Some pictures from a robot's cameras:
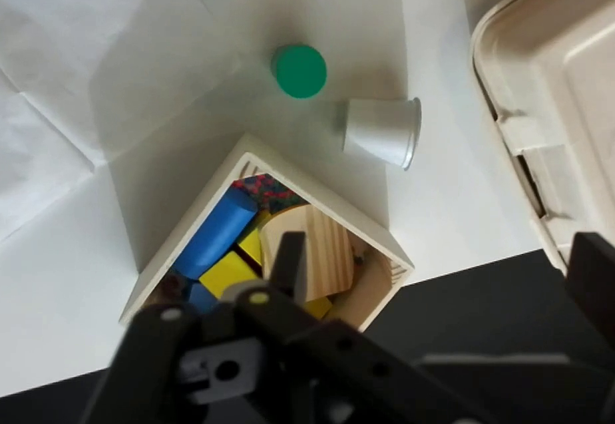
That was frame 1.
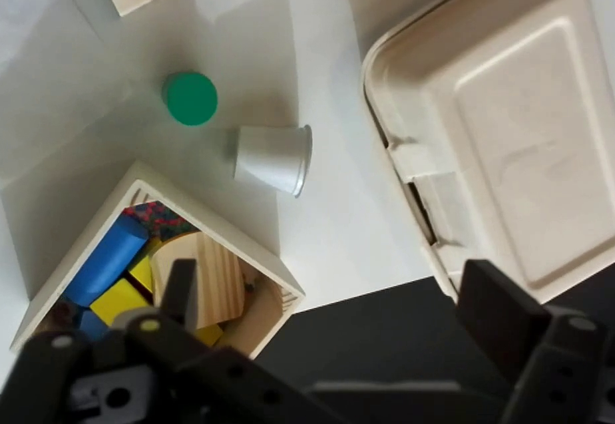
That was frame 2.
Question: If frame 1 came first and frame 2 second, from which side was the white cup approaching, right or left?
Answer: right

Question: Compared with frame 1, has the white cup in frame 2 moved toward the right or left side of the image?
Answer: left

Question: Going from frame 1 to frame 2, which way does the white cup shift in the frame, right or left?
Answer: left

